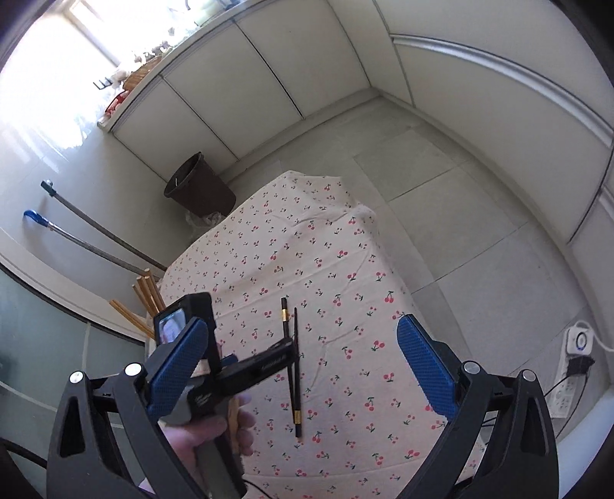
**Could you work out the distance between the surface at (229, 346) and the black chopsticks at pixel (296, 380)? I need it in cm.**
About 15.3 centimeters.

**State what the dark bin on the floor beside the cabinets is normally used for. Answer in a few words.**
Holding trash

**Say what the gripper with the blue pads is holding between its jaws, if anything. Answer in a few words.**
Nothing

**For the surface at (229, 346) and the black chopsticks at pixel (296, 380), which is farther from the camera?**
The surface at (229, 346) lies farther out.

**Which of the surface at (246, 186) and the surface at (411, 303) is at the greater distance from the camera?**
The surface at (246, 186) is further away.

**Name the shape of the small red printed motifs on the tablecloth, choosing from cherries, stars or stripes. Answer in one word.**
Cherries

